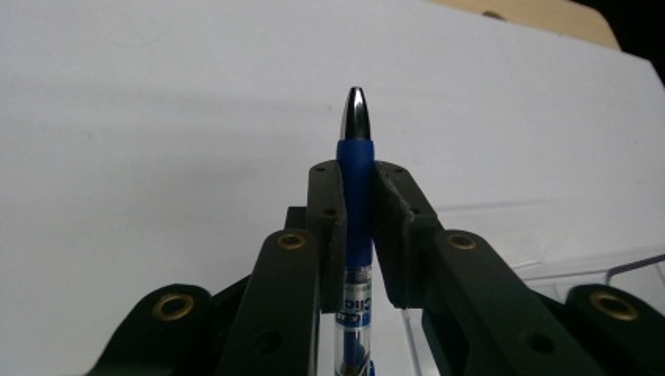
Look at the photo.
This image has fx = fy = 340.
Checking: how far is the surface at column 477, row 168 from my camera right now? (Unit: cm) 23.9
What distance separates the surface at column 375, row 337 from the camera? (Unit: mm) 170
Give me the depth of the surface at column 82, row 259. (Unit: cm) 13.4
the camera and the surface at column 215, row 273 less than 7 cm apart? no
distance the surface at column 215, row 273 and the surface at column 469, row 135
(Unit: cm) 19.5
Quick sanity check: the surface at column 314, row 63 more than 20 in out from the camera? no
